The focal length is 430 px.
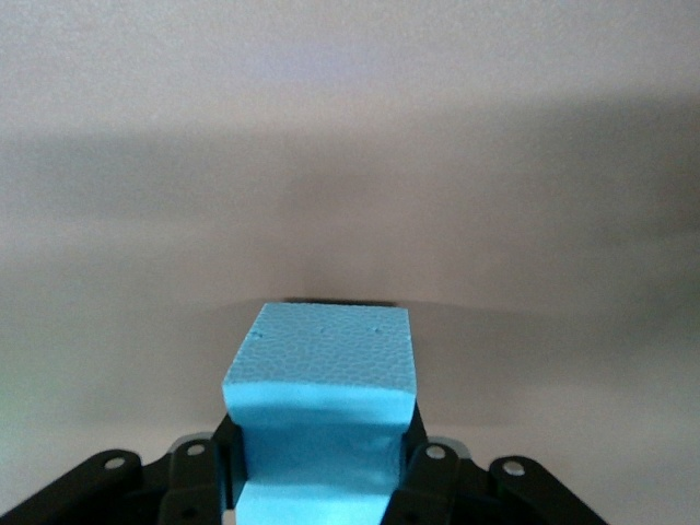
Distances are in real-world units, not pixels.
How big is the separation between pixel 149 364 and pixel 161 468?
0.326ft

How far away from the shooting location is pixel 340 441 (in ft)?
0.423

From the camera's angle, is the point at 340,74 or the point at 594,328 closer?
the point at 340,74

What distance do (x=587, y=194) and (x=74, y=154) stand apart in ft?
0.633

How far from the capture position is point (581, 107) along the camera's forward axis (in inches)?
5.63

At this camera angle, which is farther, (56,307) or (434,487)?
(56,307)

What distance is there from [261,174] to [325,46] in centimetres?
5.0

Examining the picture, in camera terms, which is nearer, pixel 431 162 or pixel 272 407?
pixel 272 407

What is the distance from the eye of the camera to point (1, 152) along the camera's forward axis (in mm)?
160

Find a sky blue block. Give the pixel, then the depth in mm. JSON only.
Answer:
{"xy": [323, 354], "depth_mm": 137}

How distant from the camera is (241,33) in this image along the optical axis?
0.137 meters

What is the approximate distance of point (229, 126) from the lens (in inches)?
5.95

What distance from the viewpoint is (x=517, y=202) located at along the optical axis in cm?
15.9

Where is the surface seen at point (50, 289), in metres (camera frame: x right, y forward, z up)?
(-0.135, 0.187, -0.010)

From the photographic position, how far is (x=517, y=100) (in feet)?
0.469

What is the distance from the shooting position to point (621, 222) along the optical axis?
6.32 inches

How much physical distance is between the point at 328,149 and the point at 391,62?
0.117ft

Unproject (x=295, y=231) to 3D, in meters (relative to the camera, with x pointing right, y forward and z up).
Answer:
(-0.023, 0.168, 0.014)
